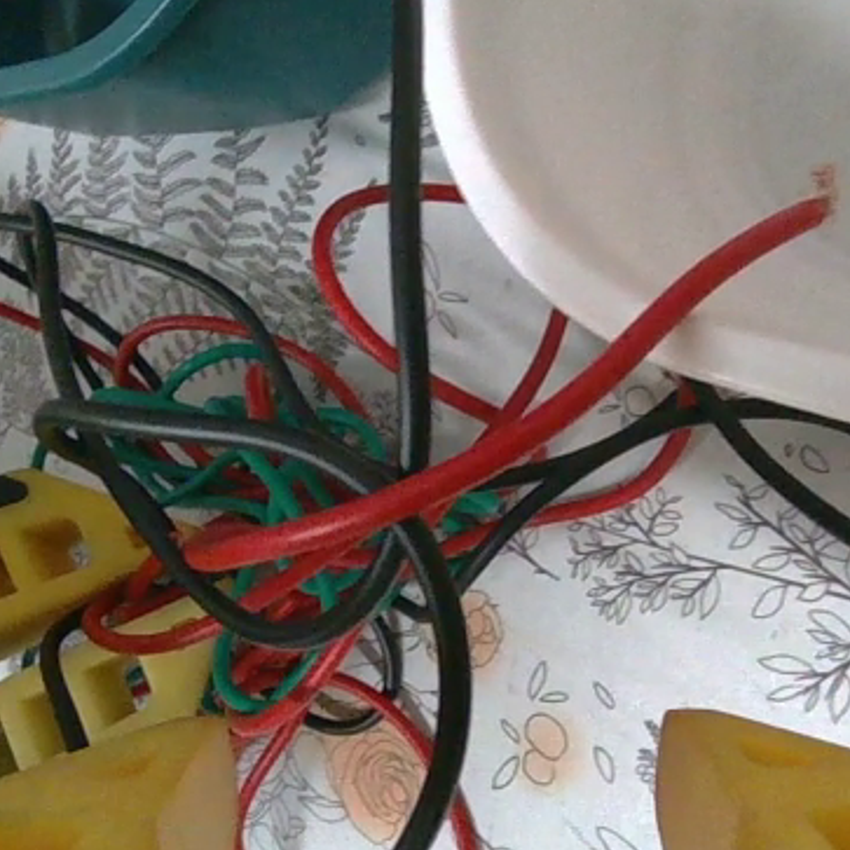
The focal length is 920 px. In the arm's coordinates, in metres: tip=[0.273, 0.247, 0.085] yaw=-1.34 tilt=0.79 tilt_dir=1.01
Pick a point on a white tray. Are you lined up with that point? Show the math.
White tray: pixel (675, 29)
Going straight down, the gripper lands at: (695, 649)
Error right in the picture ≈ 0.007 m (as if seen from straight overhead; perspective puts the point's pixel left of the landing spot)
Error up in the picture ≈ 0.099 m
Picture right, in the arm's axes = (cos(yaw), sin(yaw)) = (cos(-1.34), sin(-1.34)) = (0.229, -0.973)
Picture up, in the arm's axes = (-sin(yaw), cos(yaw)) = (0.973, 0.229)
Move = error right × picture right + error up × picture up = 0.007 × (0.229, -0.973) + 0.099 × (0.973, 0.229) = (0.098, 0.016) m
New position = tip + move = (0.273, 0.247) + (0.098, 0.016) = (0.371, 0.263) m
Length of the move = √(0.098² + 0.016²) = 0.099 m
Lined up (within 0.02 m)? 0.099 ≥ 0.02, so no
